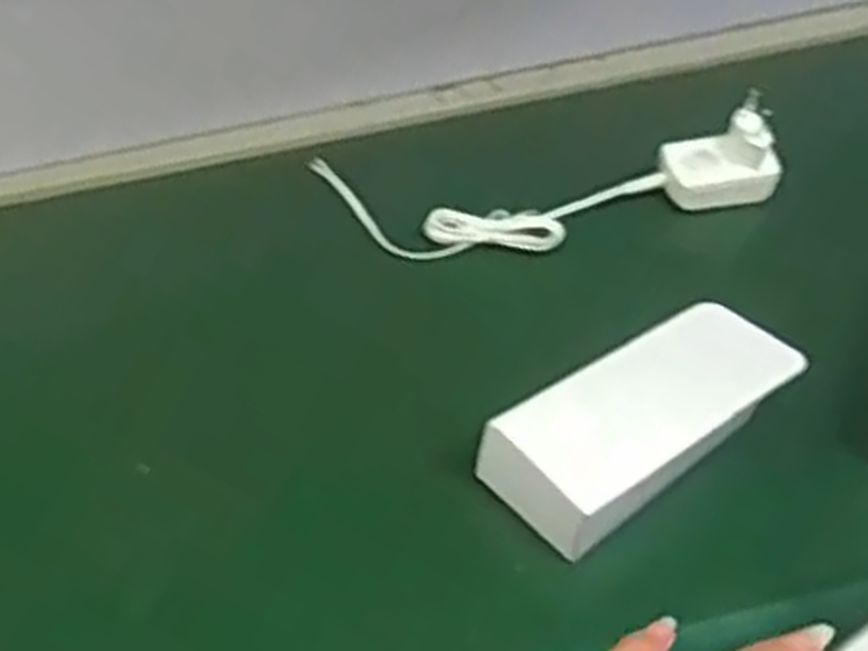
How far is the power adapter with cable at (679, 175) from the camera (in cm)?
64.9
